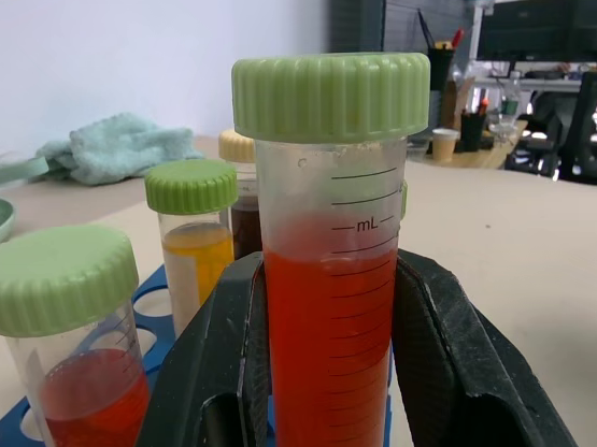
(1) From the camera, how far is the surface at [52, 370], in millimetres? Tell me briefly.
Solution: The range from the camera to the surface at [52, 370] is 101mm.
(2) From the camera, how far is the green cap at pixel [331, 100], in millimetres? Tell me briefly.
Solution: The range from the camera to the green cap at pixel [331, 100] is 63mm.
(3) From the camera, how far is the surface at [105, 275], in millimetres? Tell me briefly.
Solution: The range from the camera to the surface at [105, 275] is 98mm.
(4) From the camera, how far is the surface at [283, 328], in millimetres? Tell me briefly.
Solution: The range from the camera to the surface at [283, 328] is 85mm.
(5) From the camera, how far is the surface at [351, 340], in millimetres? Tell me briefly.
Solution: The range from the camera to the surface at [351, 340] is 81mm.
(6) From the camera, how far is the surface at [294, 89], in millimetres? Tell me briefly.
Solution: The range from the camera to the surface at [294, 89] is 64mm.
